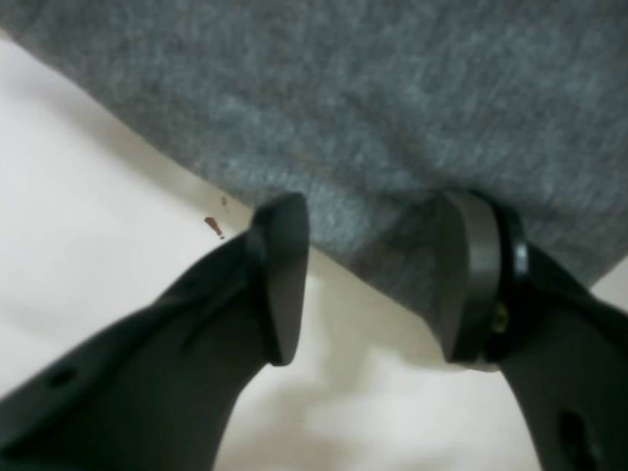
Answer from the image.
Between pixel (353, 230) and pixel (288, 218), the one closer to the camera is pixel (288, 218).
From the camera's viewpoint, the farther of pixel (627, 253) and pixel (197, 388) is pixel (627, 253).
The depth of pixel (465, 258) is 3.2 in.
